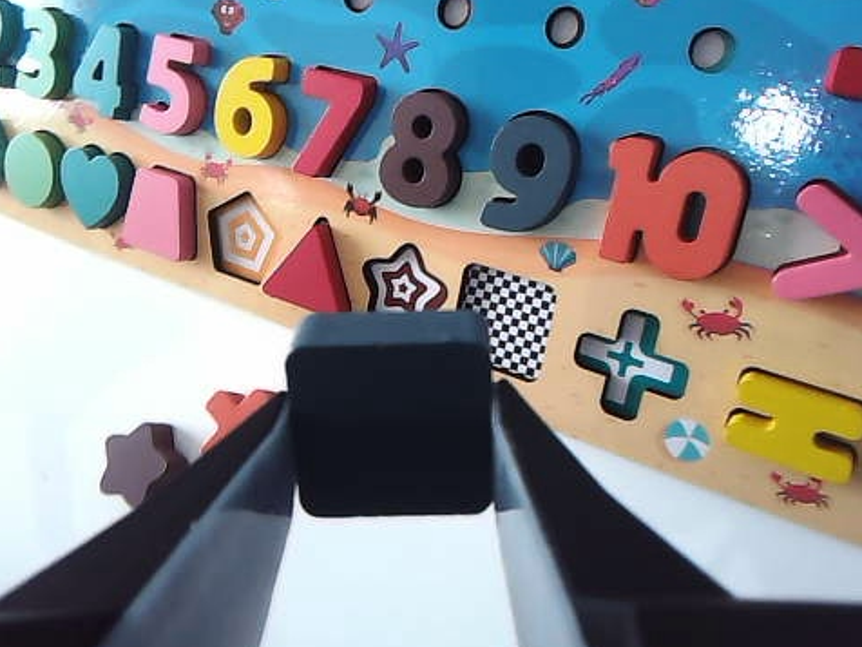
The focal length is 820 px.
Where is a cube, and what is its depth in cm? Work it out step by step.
Pixel: (390, 412)
Endpoints: (387, 313), (392, 516)
Apparent size = √((392 − 387)² + (516 − 313)²) = 203 px
True size ≈ 2.9 cm
Distance from the camera = focal length × true size / apparent size = 820 × 2.9 / 203 = 11.7 cm
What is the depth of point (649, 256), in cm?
24.4
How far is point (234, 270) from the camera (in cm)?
33.1
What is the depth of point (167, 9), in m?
0.327
